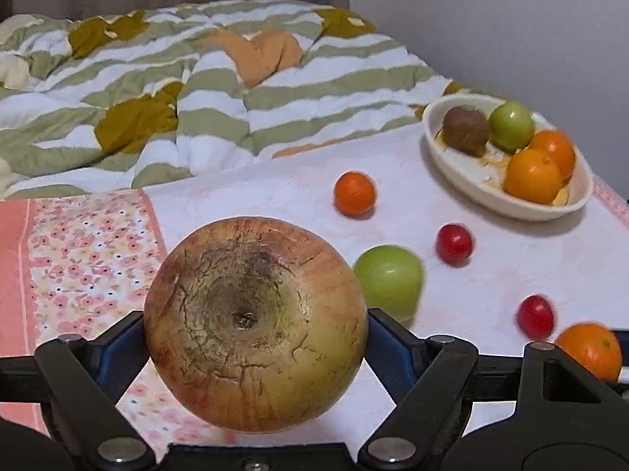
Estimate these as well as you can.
- width of the large yellow-red apple: 6.5 centimetres.
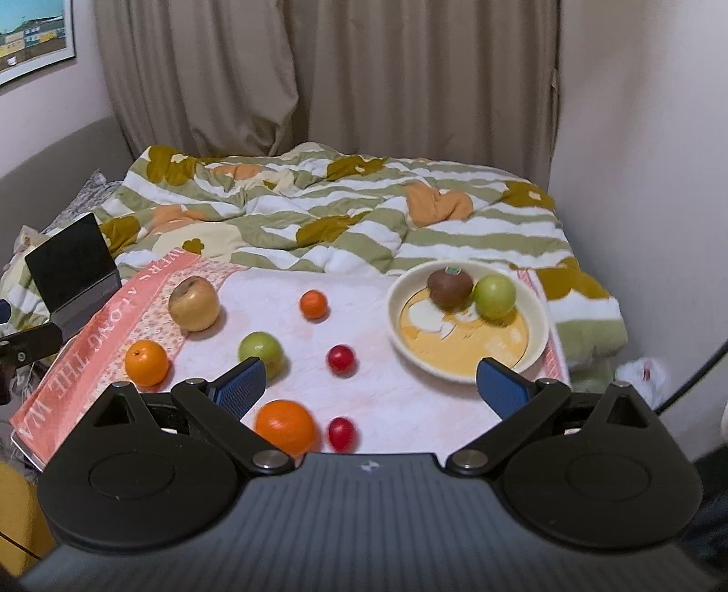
- width of the kiwi: 5.8 centimetres.
